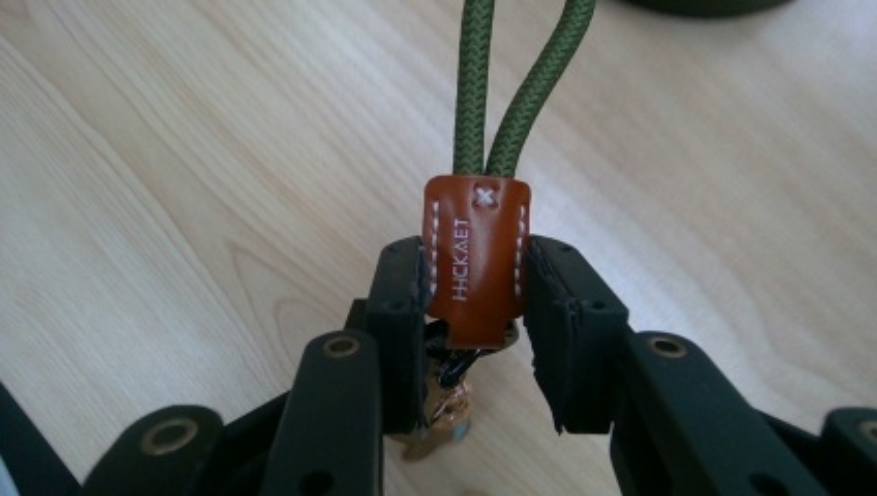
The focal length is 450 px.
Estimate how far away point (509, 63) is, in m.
0.185
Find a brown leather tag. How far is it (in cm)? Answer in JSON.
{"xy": [476, 205], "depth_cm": 8.4}
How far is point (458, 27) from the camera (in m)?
0.188
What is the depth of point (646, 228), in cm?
17.5
